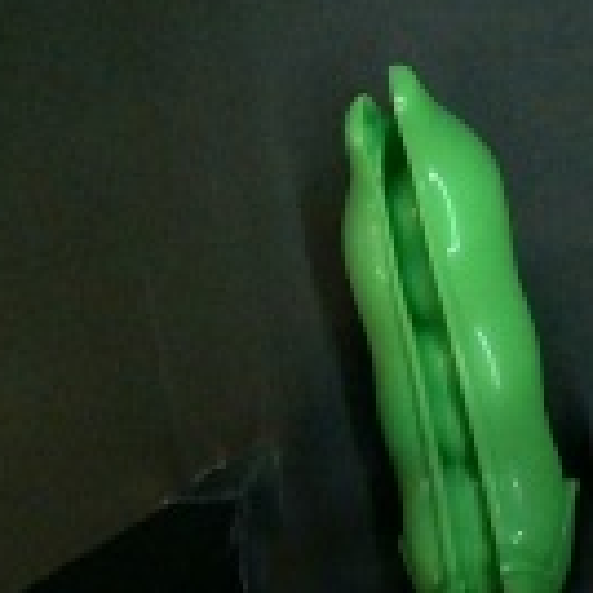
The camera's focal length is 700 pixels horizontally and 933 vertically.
What distance is the peas at (453, 373) from the camera at? Answer in a sentence. From where the picture was taken, the peas at (453, 373) is about 13.0 cm away.
The spot at pixel (373, 497): less than 7 cm from camera? no
Could you work out the distance between the spot at pixel (334, 519) and the peas at (453, 373)? Reply in plain English. Straight-line distance, the spot at pixel (334, 519) to the peas at (453, 373): 4.9 cm.
Taking 30 cm as the threshold, is the spot at pixel (263, 33) beyond it from the camera? no
From this vantage point, how far off is the spot at pixel (254, 86)? Answer in a sentence. The scene depth at the spot at pixel (254, 86) is 16.1 cm.
Camera distance of the spot at pixel (378, 573)? Answer in a sentence. The range from the camera to the spot at pixel (378, 573) is 16.2 cm.
how far away is the spot at pixel (263, 33) from the spot at pixel (334, 170)
Answer in a sentence. Measured point to point, the spot at pixel (334, 170) and the spot at pixel (263, 33) are 2.7 cm apart.
Could you tell me how far apart the spot at pixel (378, 573) and the spot at pixel (219, 2) really are? Answer in a sentence. The real-world distance between the spot at pixel (378, 573) and the spot at pixel (219, 2) is approximately 10.4 cm.
